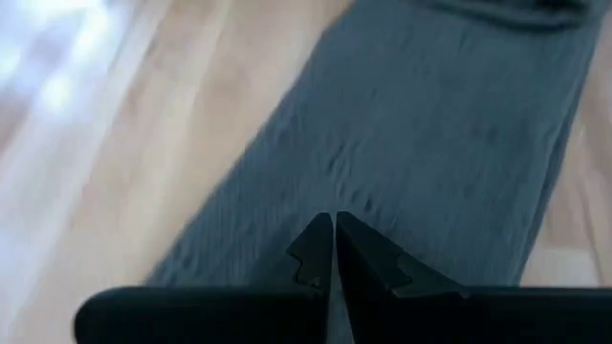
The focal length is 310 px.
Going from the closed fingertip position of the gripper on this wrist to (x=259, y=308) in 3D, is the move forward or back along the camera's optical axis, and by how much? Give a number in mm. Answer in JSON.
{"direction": "back", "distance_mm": 76}

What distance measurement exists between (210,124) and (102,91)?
76 millimetres

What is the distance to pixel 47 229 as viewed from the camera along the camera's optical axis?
14.5cm

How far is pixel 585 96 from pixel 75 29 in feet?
0.992

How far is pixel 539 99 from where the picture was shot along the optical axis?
0.144 m

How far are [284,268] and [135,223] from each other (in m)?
0.107

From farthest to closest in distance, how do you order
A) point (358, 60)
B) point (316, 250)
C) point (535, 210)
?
point (358, 60)
point (535, 210)
point (316, 250)

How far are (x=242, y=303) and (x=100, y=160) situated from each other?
162mm

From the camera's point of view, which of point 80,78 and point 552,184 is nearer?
point 552,184

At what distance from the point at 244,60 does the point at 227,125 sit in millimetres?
45

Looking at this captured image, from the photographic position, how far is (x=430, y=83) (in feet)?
0.506

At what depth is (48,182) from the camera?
15.7 cm

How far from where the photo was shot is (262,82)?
0.556 feet

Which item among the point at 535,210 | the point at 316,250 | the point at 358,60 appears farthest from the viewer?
the point at 358,60

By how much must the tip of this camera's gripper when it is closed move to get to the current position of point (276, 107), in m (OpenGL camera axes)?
(-0.026, 0.054, -0.050)

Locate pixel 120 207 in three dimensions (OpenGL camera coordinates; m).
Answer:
(-0.090, -0.016, -0.146)

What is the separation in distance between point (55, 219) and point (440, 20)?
222 millimetres

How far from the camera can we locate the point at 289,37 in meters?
0.180

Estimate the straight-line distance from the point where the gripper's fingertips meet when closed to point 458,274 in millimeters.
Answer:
50

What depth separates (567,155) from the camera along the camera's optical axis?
131 millimetres

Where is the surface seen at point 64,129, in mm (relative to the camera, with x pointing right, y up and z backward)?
(-136, 25, -171)

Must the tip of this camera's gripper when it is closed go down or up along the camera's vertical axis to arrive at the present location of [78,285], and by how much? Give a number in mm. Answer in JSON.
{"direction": "down", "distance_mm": 29}

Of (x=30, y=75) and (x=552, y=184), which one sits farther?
(x=30, y=75)

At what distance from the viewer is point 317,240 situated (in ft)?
0.262

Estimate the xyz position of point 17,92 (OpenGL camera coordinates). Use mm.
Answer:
(-179, 51, -189)

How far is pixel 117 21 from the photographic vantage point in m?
0.207

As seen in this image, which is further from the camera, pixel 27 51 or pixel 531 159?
pixel 27 51
